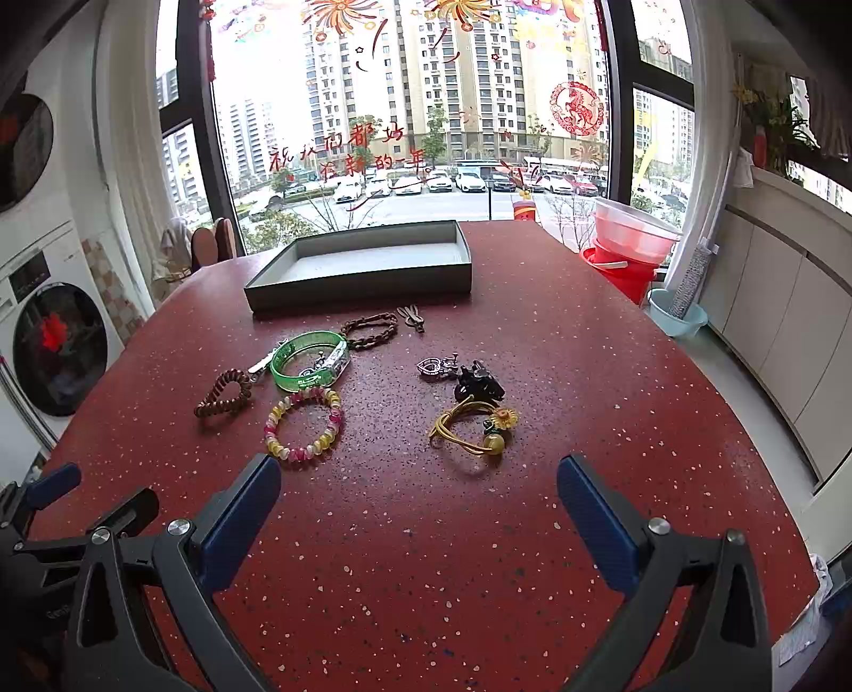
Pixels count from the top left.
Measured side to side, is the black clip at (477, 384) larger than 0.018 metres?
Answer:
yep
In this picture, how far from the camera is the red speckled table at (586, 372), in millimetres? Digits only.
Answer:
256
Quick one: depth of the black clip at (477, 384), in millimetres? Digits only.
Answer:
235
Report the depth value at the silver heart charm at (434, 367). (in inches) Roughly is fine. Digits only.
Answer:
11
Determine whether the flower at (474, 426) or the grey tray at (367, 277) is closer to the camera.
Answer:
flower
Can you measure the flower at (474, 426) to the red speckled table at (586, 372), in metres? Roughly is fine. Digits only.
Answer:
0.12
